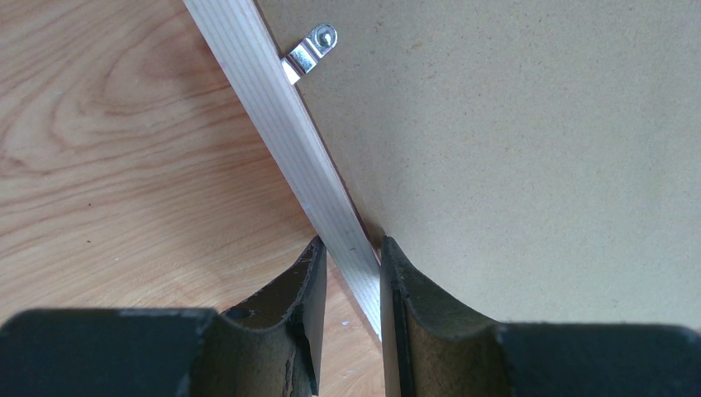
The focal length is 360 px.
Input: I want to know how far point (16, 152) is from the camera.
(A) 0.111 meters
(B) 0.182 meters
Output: A
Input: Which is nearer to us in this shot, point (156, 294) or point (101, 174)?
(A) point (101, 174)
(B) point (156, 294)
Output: A
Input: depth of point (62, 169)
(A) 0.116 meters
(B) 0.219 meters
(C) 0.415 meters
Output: A
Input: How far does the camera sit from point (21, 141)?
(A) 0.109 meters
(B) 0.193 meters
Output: A
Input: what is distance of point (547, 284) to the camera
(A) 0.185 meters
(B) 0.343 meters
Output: A
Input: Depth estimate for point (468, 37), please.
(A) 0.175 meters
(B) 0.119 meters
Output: B
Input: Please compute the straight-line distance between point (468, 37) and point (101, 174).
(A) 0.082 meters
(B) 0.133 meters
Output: B
